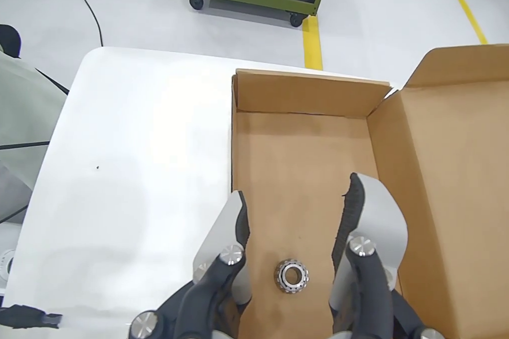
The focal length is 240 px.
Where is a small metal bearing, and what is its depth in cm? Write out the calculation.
Location: (290, 277)
Edges: (274, 276), (308, 276)
Apparent size = 308 - 274 = 34 px
Actual size ≈ 3.7 cm
Distance = focal length * actual size / apparent size = 240 * 3.7 / 34 = 26.1 cm
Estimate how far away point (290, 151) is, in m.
0.327
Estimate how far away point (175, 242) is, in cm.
27.1
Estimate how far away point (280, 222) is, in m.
0.294
